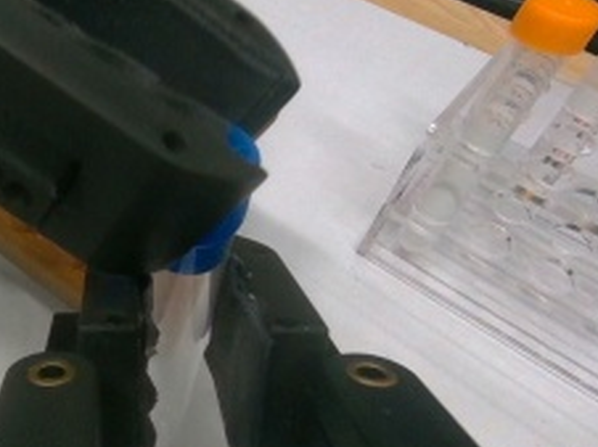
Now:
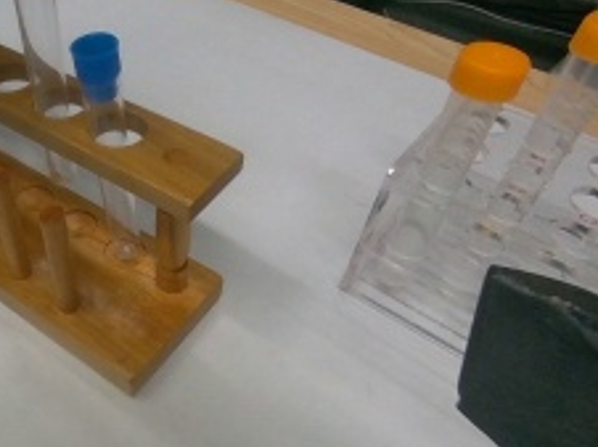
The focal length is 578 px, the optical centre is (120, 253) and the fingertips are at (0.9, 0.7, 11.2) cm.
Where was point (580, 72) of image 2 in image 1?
out of view
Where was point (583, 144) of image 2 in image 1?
out of view
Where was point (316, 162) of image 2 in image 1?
[332, 121]
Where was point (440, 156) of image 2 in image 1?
[485, 114]
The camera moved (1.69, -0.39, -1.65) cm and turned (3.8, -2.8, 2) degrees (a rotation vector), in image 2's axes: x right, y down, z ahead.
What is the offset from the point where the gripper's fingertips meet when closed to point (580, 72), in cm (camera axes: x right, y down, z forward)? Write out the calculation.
Same point in image 1: out of view, so can't triangulate
Estimated depth ≈ 20.4 cm
Right of the camera ≈ 16.4 cm
Down from the camera ≈ -6.5 cm
From the fingertips = (right, down, depth) − fingertips = (16.4, -6.5, 20.4) − (0.9, 0.7, 11.2) = (15.5, -7.2, 9.2) cm
Between the fingers? no
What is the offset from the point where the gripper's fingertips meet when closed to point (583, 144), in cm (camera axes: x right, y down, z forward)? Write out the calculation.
Same point in image 1: out of view, so can't triangulate
Estimated depth ≈ 23.2 cm
Right of the camera ≈ 18.8 cm
Down from the camera ≈ -4.4 cm
From the fingertips = (right, down, depth) − fingertips = (18.8, -4.4, 23.2) − (0.9, 0.7, 11.2) = (17.9, -5.1, 12.0) cm
Between the fingers? no
